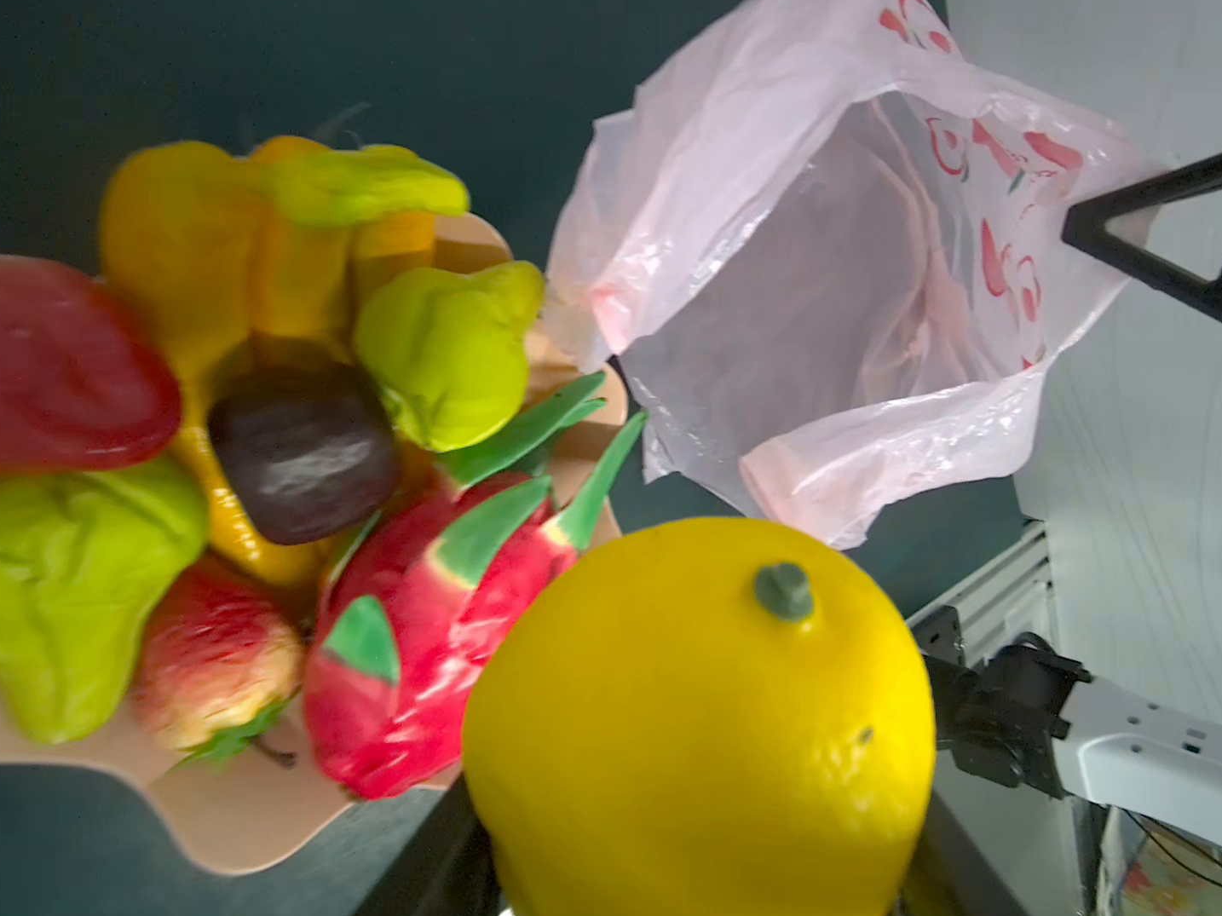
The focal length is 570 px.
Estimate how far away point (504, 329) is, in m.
0.213
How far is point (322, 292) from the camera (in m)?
0.211
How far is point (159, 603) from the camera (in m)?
0.196
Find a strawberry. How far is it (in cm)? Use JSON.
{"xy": [216, 659], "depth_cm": 19.5}
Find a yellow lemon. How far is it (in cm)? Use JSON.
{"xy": [697, 757], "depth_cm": 6.2}
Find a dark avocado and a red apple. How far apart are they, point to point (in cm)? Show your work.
Dark avocado: pixel (301, 451), depth ≈ 18.8 cm
Red apple: pixel (15, 365), depth ≈ 14.4 cm
Difference across the image ≈ 4.8 cm
Depth difference = 18.8 - 14.4 = 4.4 cm
Total distance = √(difference across the image² + depth difference²) = √(4.8² + 4.4²) = 6.5 cm
